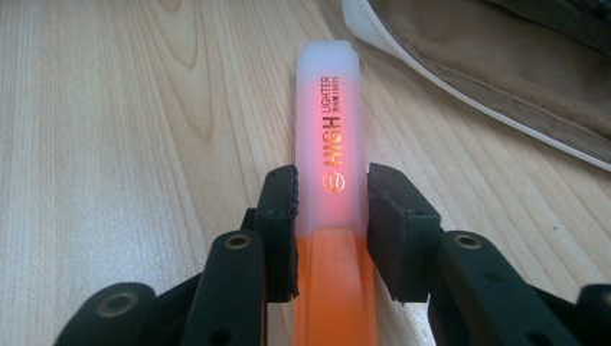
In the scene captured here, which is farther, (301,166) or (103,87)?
(103,87)

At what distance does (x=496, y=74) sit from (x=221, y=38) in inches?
4.74

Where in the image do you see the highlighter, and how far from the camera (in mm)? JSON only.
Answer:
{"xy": [330, 108], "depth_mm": 100}

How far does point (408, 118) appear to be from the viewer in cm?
12.7

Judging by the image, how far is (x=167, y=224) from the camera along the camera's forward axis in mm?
113

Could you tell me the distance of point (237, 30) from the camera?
15.0cm

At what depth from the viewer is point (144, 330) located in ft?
0.171

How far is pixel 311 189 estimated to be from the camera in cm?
9.0

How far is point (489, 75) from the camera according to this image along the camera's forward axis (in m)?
0.122

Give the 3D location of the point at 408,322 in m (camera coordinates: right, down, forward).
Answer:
(0.033, 0.047, 0.098)

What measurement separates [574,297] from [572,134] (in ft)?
0.188

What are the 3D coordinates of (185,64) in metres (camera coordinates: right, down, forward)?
(-0.055, -0.050, 0.143)

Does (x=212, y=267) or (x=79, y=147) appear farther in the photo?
(x=79, y=147)

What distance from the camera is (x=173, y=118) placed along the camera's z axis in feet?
0.429

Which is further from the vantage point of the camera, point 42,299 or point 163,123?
point 163,123

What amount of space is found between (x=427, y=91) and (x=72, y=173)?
14.7cm

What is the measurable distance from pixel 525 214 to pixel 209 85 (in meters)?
0.134

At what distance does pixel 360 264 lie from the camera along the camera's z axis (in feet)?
0.270
